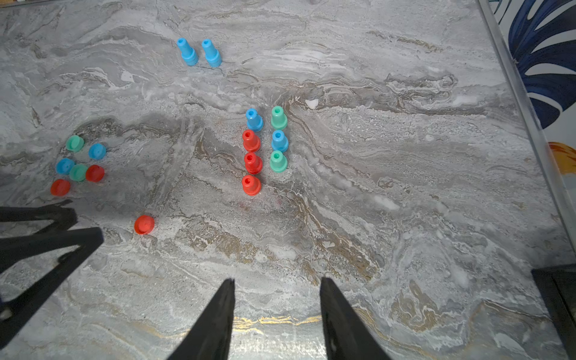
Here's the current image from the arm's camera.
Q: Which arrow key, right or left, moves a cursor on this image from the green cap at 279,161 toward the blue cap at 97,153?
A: left
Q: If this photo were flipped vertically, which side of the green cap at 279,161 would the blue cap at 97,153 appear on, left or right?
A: left
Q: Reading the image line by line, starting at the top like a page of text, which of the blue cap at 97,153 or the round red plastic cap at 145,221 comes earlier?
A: the blue cap
